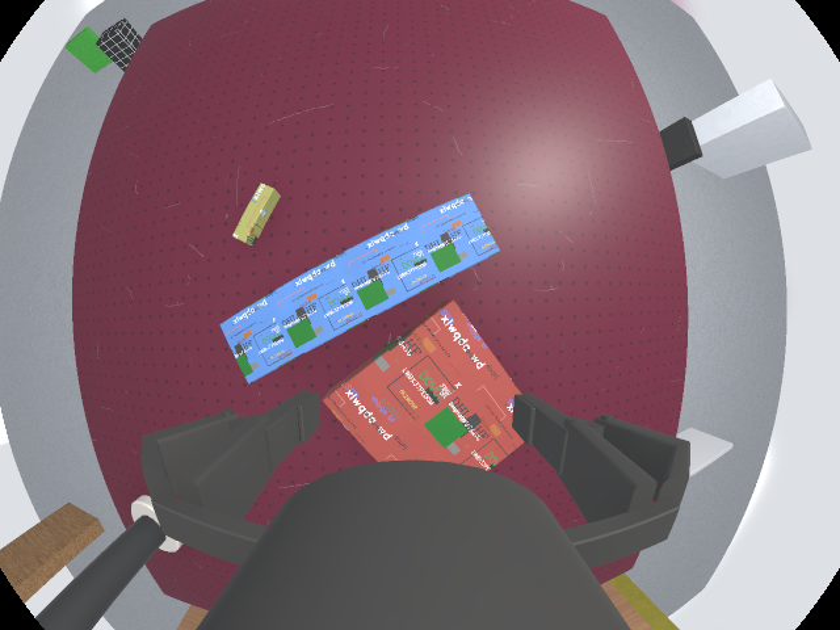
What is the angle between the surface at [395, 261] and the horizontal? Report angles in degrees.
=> 0 deg.
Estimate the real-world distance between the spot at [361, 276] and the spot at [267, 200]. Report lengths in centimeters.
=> 13 centimetres.
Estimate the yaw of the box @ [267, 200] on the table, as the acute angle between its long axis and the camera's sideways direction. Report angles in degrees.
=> 64 deg.
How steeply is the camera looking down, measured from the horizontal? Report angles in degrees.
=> 84 deg.
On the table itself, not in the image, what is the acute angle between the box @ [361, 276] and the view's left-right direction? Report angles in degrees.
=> 27 deg.
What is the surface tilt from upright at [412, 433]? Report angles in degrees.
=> 90 deg.
